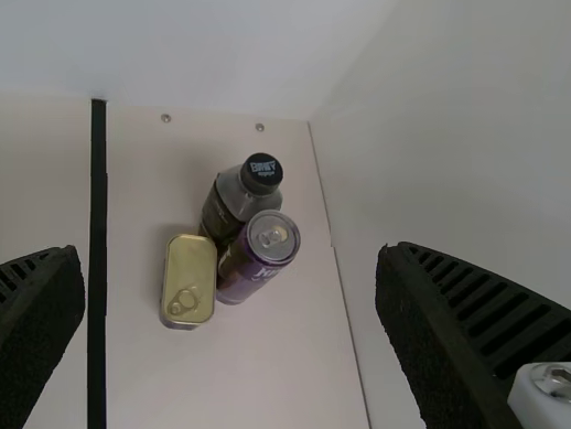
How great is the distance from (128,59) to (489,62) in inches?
15.58

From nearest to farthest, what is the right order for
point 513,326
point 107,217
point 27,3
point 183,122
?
point 513,326
point 27,3
point 107,217
point 183,122

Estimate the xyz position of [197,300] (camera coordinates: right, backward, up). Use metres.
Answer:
(-0.094, -0.459, -0.093)

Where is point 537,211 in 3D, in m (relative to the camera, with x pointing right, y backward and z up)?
(0.199, -0.353, 0.002)

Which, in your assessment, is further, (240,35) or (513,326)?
(240,35)

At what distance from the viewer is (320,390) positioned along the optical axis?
0.517m

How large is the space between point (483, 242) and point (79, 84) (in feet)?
1.646

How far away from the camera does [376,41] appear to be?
54.5 centimetres

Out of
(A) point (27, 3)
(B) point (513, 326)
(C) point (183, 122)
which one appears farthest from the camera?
(C) point (183, 122)

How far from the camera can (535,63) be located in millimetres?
358

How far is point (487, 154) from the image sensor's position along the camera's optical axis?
396mm

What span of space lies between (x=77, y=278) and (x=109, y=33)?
0.459m

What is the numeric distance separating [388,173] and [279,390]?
28.4cm

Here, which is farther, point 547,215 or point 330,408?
point 330,408

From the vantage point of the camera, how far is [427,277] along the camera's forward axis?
96 mm

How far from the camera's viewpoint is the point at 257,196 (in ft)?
1.412

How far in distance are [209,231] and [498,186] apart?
11.58 inches

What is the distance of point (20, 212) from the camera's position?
0.471m

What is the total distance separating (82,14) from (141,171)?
188mm

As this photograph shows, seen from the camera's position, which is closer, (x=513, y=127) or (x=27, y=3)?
(x=513, y=127)

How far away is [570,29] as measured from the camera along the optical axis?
33.4 centimetres

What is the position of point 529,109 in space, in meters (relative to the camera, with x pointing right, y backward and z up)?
(0.197, -0.361, 0.084)

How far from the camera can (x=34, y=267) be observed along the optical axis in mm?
97
